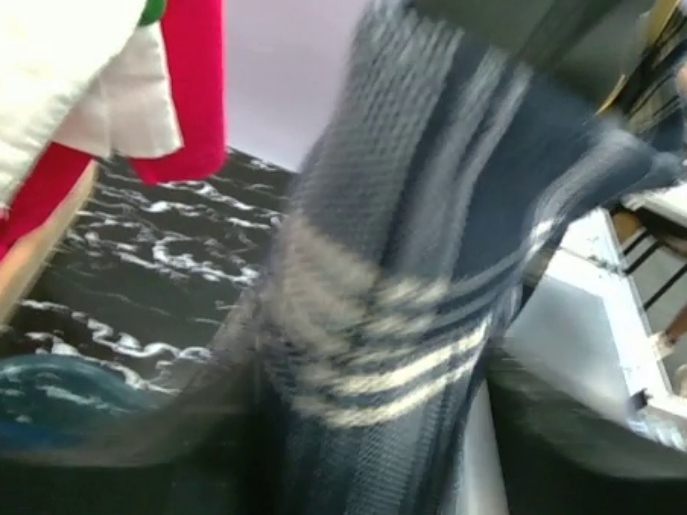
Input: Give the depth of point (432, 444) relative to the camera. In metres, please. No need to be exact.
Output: 0.09 metres
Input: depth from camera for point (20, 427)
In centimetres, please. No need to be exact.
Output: 55 centimetres
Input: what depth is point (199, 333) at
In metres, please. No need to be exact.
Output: 0.69 metres
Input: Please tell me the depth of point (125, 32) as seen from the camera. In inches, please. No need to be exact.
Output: 17 inches
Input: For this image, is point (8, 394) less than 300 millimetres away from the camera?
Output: no
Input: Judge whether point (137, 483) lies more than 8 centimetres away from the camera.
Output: no
